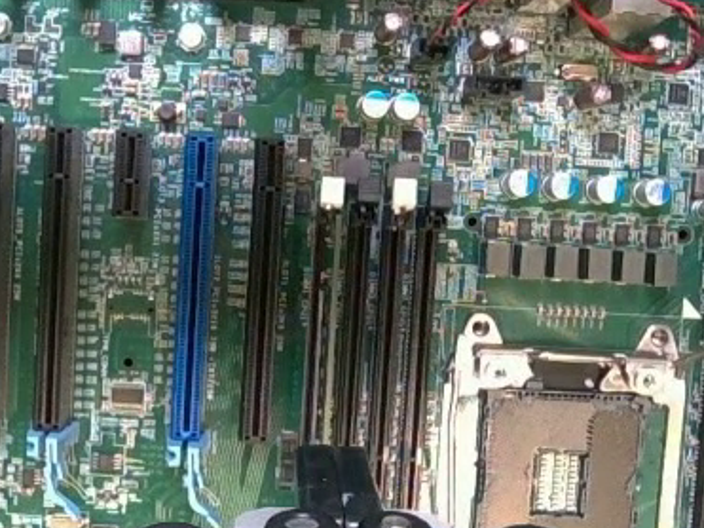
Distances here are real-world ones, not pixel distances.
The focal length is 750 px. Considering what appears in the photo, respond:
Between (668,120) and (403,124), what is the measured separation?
82mm

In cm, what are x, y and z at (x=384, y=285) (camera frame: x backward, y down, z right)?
(-22.7, 0.7, 0.9)

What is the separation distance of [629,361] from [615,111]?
77mm

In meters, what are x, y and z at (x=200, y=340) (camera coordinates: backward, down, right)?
(-0.218, 0.023, -0.045)

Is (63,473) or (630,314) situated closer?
(63,473)

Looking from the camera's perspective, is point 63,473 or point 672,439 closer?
point 63,473

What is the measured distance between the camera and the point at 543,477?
0.24 m

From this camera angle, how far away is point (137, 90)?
218 millimetres

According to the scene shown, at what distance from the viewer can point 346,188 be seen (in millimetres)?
222

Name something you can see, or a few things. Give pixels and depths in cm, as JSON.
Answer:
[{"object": "empty chip socket", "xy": [560, 449], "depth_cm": 23.8}, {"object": "green main board", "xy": [124, 270], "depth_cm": 22.1}]

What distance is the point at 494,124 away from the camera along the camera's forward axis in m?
0.23

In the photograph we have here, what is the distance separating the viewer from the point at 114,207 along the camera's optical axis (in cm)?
21.1

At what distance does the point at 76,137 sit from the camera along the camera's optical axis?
0.693 feet

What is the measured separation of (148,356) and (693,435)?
17.2 cm

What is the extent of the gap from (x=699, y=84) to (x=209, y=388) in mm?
177

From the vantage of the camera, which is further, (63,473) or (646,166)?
(646,166)

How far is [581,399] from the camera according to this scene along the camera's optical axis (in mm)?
238

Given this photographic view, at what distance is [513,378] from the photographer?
0.23 metres
